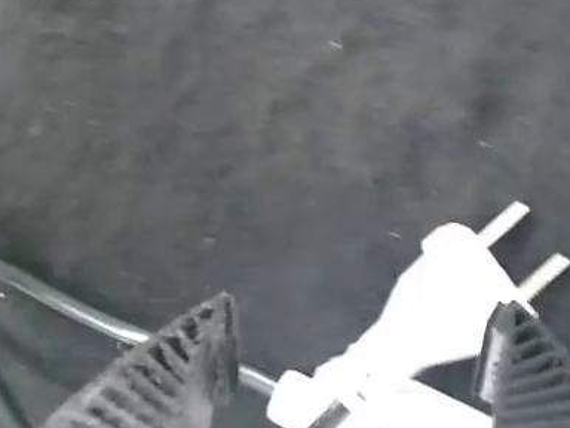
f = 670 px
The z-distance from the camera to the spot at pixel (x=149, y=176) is 15.9cm.
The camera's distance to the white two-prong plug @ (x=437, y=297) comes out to 13.8cm.
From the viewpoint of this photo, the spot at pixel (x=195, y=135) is 15.6cm away.
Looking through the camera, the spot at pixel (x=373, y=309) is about 14.5cm away.
